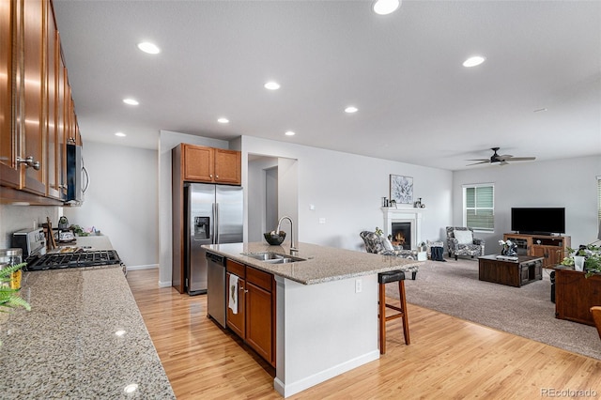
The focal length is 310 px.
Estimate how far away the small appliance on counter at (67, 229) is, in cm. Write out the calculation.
Edges: (64, 215), (64, 242)
True span ≈ 37.2 cm
Apparent span = 242 − 215 = 27 px
Distance from the camera = focal length × true span ÷ apparent span = 310 × 37.2 ÷ 27 = 427.1 cm
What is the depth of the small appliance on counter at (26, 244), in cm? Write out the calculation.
Edges: (10, 242), (45, 242)
True span ≈ 26.5 cm
Apparent span = 45 − 10 = 35 px
Distance from the camera = focal length × true span ÷ apparent span = 310 × 26.5 ÷ 35 = 234.7 cm
